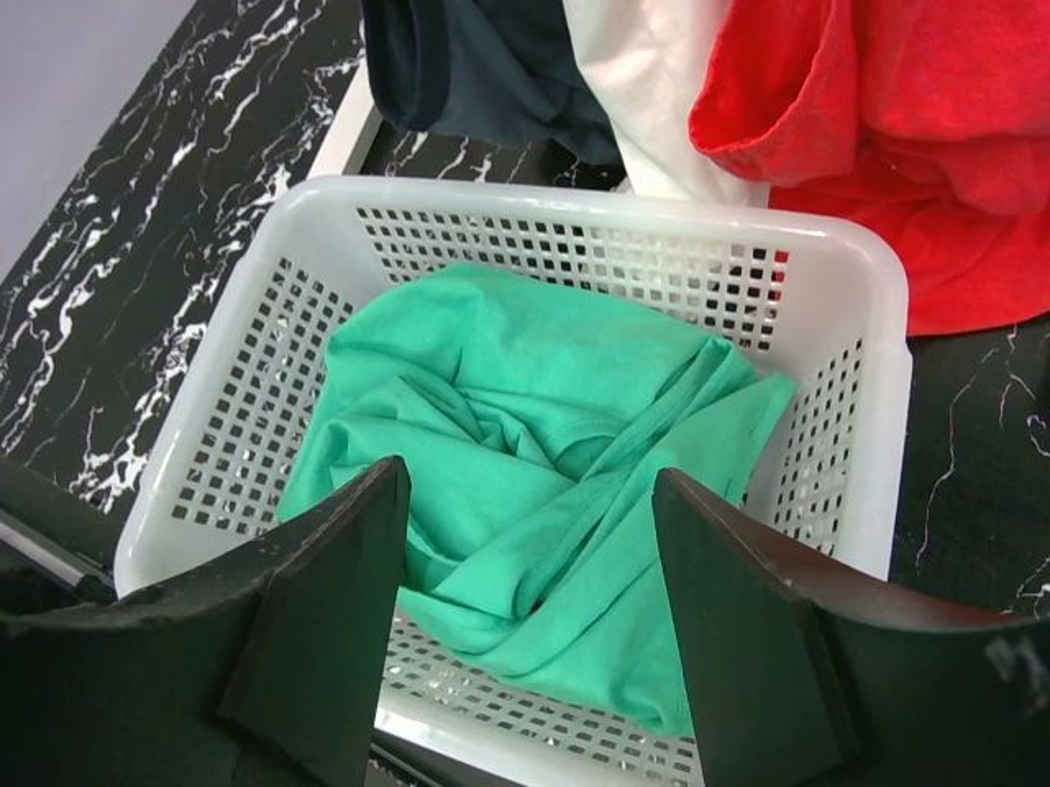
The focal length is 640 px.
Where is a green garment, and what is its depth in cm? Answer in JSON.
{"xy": [534, 402], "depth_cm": 33.0}
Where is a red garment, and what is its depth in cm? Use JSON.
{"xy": [894, 115], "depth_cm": 24.2}
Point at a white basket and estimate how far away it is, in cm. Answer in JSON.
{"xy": [808, 291], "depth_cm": 31.8}
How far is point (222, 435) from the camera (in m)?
0.360
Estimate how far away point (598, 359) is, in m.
0.332
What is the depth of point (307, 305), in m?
0.402
